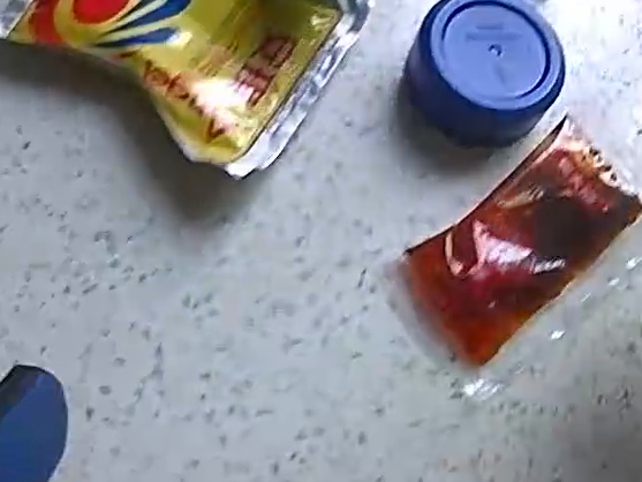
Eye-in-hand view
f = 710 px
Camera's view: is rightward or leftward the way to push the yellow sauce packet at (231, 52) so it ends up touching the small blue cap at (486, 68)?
rightward
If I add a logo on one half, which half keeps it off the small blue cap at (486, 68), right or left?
left
